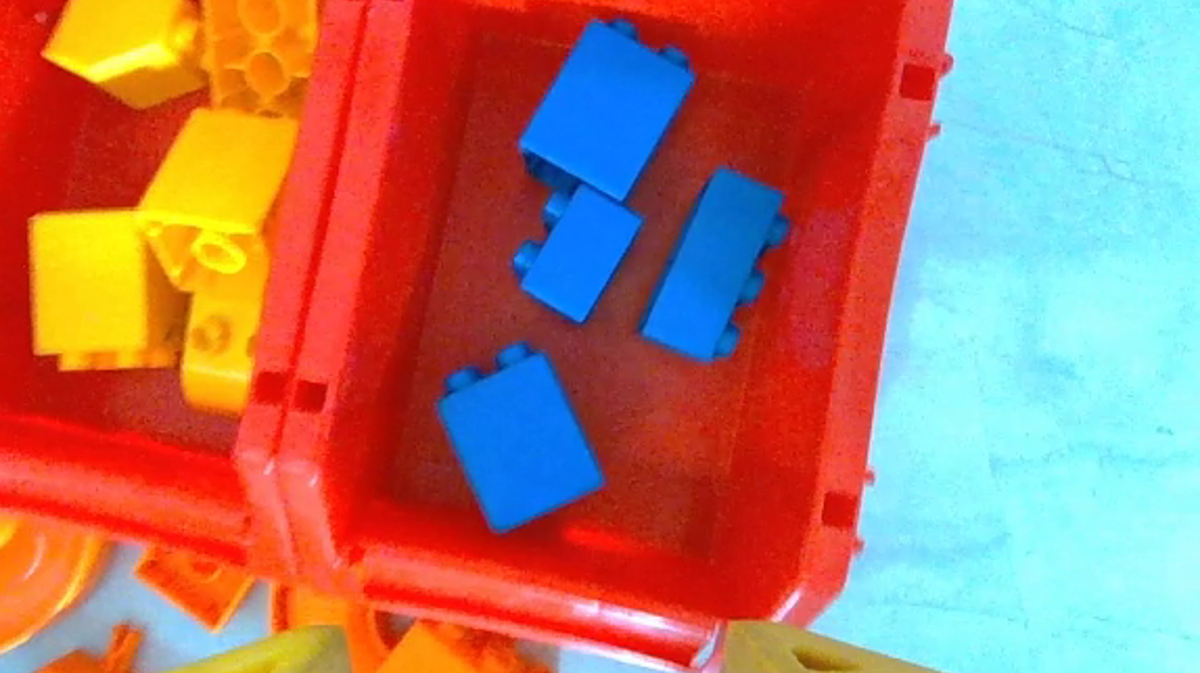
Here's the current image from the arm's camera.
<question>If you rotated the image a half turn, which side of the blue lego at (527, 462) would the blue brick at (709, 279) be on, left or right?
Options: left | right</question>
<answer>left</answer>
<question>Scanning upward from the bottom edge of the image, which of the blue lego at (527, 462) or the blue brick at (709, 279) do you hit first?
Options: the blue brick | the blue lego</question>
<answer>the blue lego</answer>
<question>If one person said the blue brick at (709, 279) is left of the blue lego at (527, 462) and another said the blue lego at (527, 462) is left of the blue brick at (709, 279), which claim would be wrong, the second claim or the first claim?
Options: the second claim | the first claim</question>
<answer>the first claim</answer>
